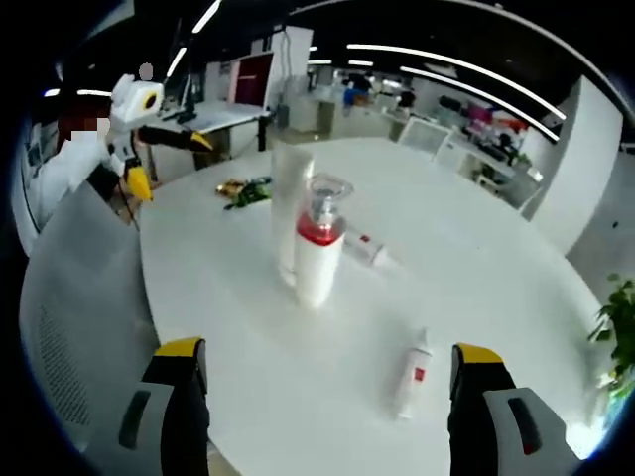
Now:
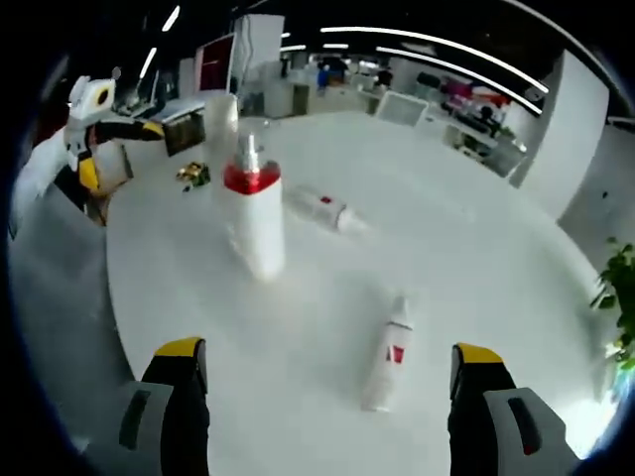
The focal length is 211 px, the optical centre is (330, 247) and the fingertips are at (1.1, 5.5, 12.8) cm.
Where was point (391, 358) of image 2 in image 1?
[413, 377]
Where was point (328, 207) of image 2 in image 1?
[366, 246]
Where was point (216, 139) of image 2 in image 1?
[287, 187]
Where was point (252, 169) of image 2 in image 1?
[325, 225]
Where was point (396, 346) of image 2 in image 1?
[418, 368]
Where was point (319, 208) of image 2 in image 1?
[358, 246]
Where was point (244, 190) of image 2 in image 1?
[316, 242]
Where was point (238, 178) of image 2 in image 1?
[312, 231]
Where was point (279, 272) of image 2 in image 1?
[324, 303]
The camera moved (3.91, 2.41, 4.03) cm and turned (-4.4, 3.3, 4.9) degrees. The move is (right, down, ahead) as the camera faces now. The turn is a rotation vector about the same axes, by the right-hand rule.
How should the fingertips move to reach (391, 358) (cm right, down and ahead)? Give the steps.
Match in image 1: (413, 377)
Lens distortion: too large to triangulate
Depth by eye ≈ 15.6 cm
Right of the camera ≈ 5.2 cm
Down from the camera ≈ 9.4 cm
From the fingertips = (right, down, depth) − fingertips = (5.2, 9.4, 15.6) − (1.1, 5.5, 12.8) = (4.1, 3.9, 2.8) cm
Would closing now pinch that exact spot? no
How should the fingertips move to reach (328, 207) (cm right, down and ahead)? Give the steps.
Match in image 1: (366, 246)
Lens distortion: small
With the camera's turn undone = (366, 246) rotated by (4.4, -3.3, -4.9) degrees = (353, 227)
Shift in x = 353 − 328 = 25 px
Pixels from centre = 353 − 330 = 23 px
Depth = (focal length × move right − pixels from centre × move ahead) / shift = (211 × 3.91 − 23 × 4.03) / 25 = (825.01 − 92.69) / 25 = 732.32 / 25 = 29.3 cm
Right of the camera ≈ -0.2 cm
Down from the camera ≈ -5.7 cm
From the fingertips = (right, down, depth) − fingertips = (-0.2, -5.7, 29.3) − (1.1, 5.5, 12.8) = (-1.3, -11.2, 16.5) cm
Would closing now pinch that exact spot? no
